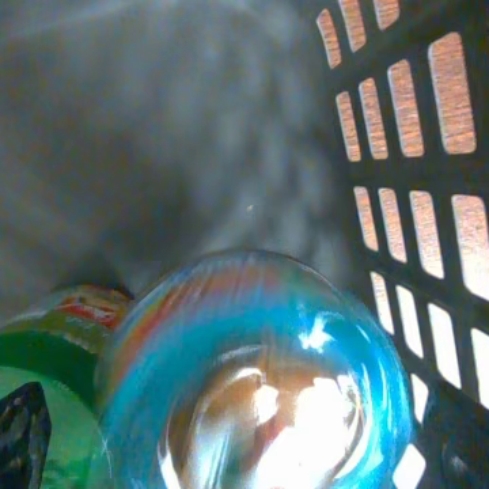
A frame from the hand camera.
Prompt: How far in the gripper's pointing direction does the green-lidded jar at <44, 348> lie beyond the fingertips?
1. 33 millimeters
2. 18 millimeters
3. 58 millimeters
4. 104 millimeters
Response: 1

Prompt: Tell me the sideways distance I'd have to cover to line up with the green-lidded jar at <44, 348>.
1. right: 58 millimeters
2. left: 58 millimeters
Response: 2

